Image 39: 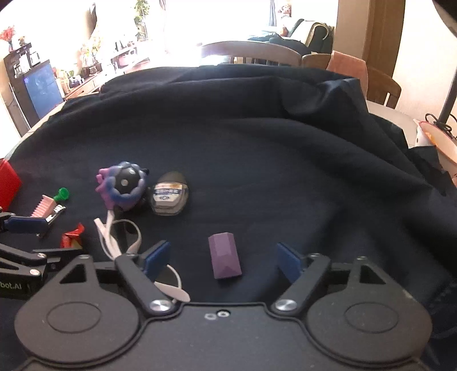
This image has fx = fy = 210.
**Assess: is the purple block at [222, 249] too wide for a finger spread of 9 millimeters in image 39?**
yes

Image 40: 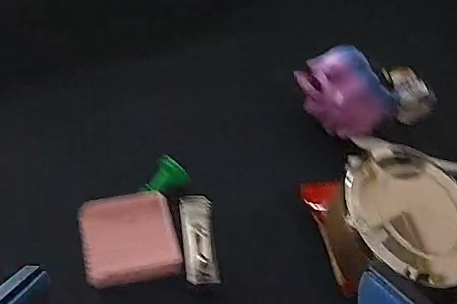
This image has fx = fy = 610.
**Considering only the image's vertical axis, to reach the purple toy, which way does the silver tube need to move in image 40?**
up

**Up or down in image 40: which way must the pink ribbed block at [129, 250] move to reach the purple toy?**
up

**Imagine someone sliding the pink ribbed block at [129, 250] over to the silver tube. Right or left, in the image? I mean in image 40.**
right

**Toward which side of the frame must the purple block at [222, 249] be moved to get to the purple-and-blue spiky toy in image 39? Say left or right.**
left

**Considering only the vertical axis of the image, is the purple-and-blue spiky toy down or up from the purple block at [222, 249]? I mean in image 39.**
up

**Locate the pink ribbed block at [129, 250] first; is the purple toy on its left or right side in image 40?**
right

